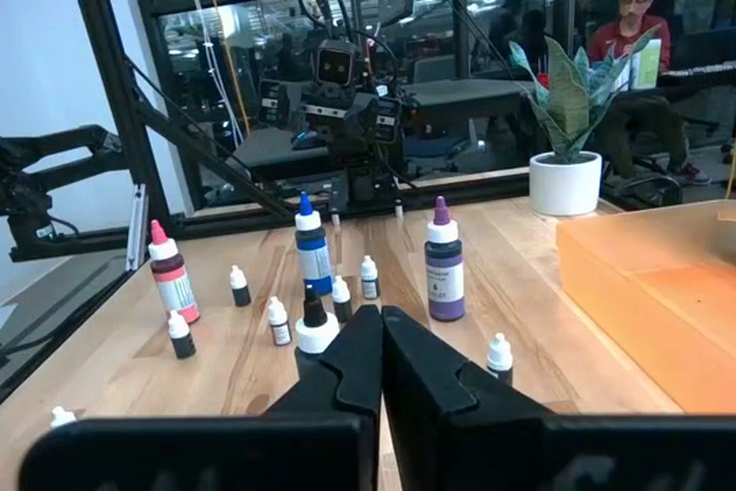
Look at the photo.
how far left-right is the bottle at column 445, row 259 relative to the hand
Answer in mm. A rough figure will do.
Right: 86 mm
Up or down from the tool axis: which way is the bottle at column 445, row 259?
Down
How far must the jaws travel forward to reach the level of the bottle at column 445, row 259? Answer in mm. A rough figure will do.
About 279 mm
